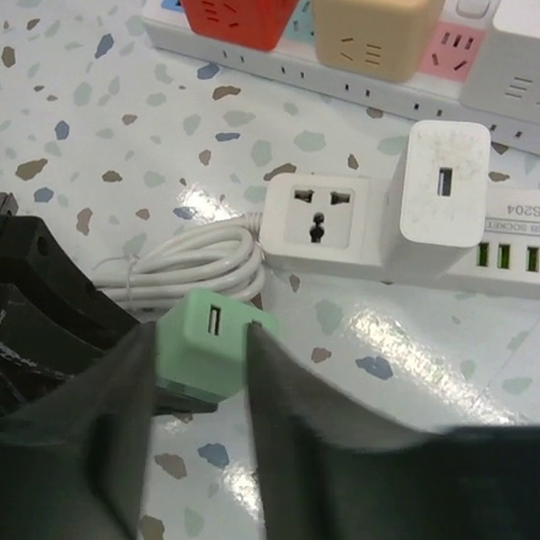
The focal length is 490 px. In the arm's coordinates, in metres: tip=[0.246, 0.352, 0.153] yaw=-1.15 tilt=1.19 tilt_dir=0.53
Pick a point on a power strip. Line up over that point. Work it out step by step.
Power strip: pixel (428, 96)
Spot straight below the gripper: (218, 347)
Error right in the picture ≈ 0.101 m
Error up in the picture ≈ 0.144 m
Picture right, in the arm's axes = (cos(yaw), sin(yaw)) = (cos(-1.15), sin(-1.15)) = (0.408, -0.913)
Picture up, in the arm's axes = (-sin(yaw), cos(yaw)) = (0.913, 0.408)
Move = error right * picture right + error up * picture up = 0.101 * (0.408, -0.913) + 0.144 * (0.913, 0.408) = (0.173, -0.033) m
Goal = tip + move = (0.246, 0.352) + (0.173, -0.033) = (0.419, 0.319) m
Length of the move = sqrt(0.173^2 + (-0.033)^2) = 0.176 m
Lined up to begin with (within 0.02 m)? 0.176 >= 0.02, so no
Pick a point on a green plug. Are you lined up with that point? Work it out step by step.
Green plug: pixel (201, 336)
Spot straight below the gripper: (218, 347)
Error right in the picture ≈ -0.005 m
Error up in the picture ≈ 0.003 m
Picture right, in the arm's axes = (cos(yaw), sin(yaw)) = (cos(-1.15), sin(-1.15)) = (0.408, -0.913)
Picture up, in the arm's axes = (-sin(yaw), cos(yaw)) = (0.913, 0.408)
Move = error right * picture right + error up * picture up = -0.005 * (0.408, -0.913) + 0.003 * (0.913, 0.408) = (0.001, 0.006) m
Goal = tip + move = (0.246, 0.352) + (0.001, 0.006) = (0.247, 0.358) m
Length of the move = sqrt(0.001^2 + 0.006^2) = 0.006 m
Lined up (within 0.02 m)? 0.006 < 0.02, so yes
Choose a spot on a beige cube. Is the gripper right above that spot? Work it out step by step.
Beige cube: pixel (375, 20)
Spot straight below the gripper: (218, 347)
Error right in the picture ≈ 0.071 m
Error up in the picture ≈ 0.157 m
Picture right, in the arm's axes = (cos(yaw), sin(yaw)) = (cos(-1.15), sin(-1.15)) = (0.408, -0.913)
Picture up, in the arm's axes = (-sin(yaw), cos(yaw)) = (0.913, 0.408)
Move = error right * picture right + error up * picture up = 0.071 * (0.408, -0.913) + 0.157 * (0.913, 0.408) = (0.172, -0.001) m
Goal = tip + move = (0.246, 0.352) + (0.172, -0.001) = (0.418, 0.351) m
Length of the move = sqrt(0.172^2 + (-0.001)^2) = 0.172 m
Lined up (within 0.02 m)? 0.172 >= 0.02, so no
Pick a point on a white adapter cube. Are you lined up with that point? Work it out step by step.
White adapter cube: pixel (529, 73)
Spot straight below the gripper: (218, 347)
Error right in the picture ≈ 0.134 m
Error up in the picture ≈ 0.123 m
Picture right, in the arm's axes = (cos(yaw), sin(yaw)) = (cos(-1.15), sin(-1.15)) = (0.408, -0.913)
Picture up, in the arm's axes = (-sin(yaw), cos(yaw)) = (0.913, 0.408)
Move = error right * picture right + error up * picture up = 0.134 * (0.408, -0.913) + 0.123 * (0.913, 0.408) = (0.167, -0.072) m
Goal = tip + move = (0.246, 0.352) + (0.167, -0.072) = (0.413, 0.280) m
Length of the move = sqrt(0.167^2 + (-0.072)^2) = 0.182 m
Lined up (within 0.02 m)? 0.182 >= 0.02, so no
